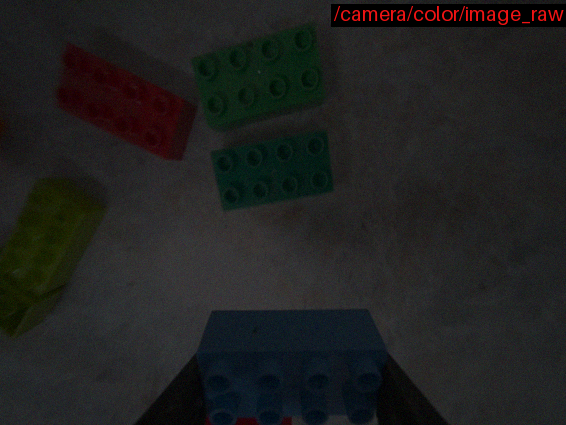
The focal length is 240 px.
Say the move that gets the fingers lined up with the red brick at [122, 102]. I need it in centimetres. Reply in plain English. It needs 9.8 centimeters left and 8.5 centimeters up.
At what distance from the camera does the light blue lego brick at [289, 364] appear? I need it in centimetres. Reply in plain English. The light blue lego brick at [289, 364] sits about 7.8 centimeters away.
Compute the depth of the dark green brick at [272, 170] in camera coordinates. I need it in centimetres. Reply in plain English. 14.0 centimeters or so.
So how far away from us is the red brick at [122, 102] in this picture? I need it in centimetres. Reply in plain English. Close to 13.9 centimeters.
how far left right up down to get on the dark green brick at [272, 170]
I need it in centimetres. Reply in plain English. Correction is 1.0 centimeters left and 5.1 centimeters up.
